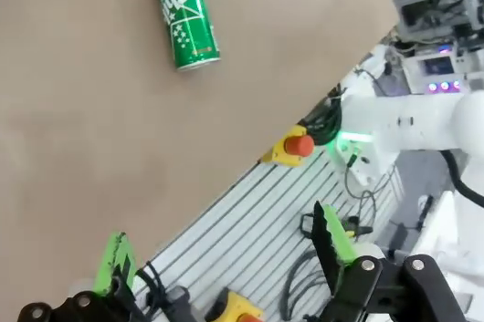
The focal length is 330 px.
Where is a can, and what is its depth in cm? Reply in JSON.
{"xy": [185, 11], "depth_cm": 33.9}
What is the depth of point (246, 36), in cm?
43.4
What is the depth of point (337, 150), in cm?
69.7
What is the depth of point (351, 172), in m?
0.721
